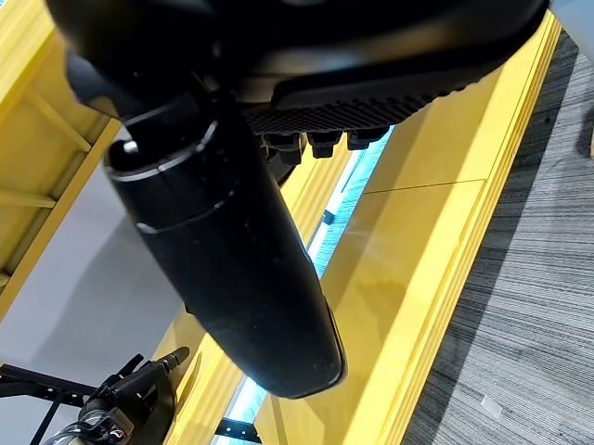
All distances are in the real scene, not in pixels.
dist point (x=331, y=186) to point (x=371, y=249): 36.0 cm.
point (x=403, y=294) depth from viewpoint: 54.6 cm.
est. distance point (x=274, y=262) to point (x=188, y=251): 1.9 cm.
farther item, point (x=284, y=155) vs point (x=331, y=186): Point (x=331, y=186).
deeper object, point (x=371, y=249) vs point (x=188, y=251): Point (x=371, y=249).
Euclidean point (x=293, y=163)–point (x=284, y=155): 1.0 cm.
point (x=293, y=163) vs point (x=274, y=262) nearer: Point (x=274, y=262).
